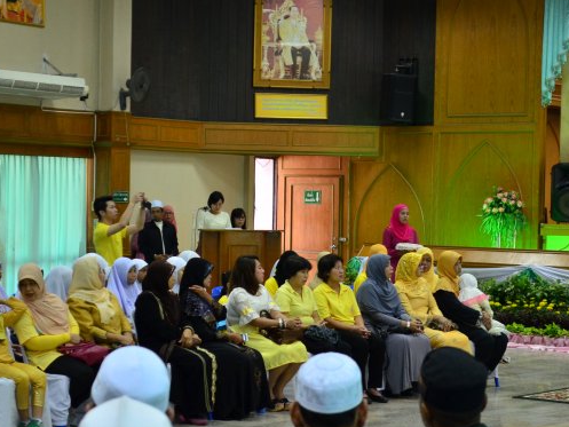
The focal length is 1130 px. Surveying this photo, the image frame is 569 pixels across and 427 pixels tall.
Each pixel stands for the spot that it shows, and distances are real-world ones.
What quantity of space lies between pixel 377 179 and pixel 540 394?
24.7 ft

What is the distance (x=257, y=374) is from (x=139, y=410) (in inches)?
244

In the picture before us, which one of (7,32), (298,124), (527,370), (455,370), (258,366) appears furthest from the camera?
(298,124)

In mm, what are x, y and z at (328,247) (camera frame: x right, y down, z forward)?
(644, 509, 16794)

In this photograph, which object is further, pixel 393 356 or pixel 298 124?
pixel 298 124

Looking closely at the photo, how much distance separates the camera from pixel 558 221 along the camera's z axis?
50.0 feet

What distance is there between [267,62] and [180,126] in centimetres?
158

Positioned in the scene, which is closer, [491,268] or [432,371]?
[432,371]

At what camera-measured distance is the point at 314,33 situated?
16129 mm

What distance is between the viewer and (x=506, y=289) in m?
13.7

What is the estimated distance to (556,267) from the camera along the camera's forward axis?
1405 centimetres

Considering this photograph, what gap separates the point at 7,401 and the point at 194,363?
1.42m

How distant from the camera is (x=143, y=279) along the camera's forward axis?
326 inches

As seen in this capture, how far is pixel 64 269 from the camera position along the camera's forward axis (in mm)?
8465

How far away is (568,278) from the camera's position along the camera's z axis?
13541mm

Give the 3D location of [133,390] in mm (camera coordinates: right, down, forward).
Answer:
(-353, 415, 2640)

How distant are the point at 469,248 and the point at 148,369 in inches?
491

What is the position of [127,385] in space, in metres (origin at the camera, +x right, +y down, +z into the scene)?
(-0.37, 0.40, 2.66)

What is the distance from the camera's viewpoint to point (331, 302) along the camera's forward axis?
908 cm

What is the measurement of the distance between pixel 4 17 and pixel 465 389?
11.7 m

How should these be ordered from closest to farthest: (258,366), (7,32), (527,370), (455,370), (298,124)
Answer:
(455,370), (258,366), (527,370), (7,32), (298,124)

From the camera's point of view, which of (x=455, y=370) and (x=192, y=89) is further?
(x=192, y=89)

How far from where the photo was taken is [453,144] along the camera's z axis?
16053 millimetres
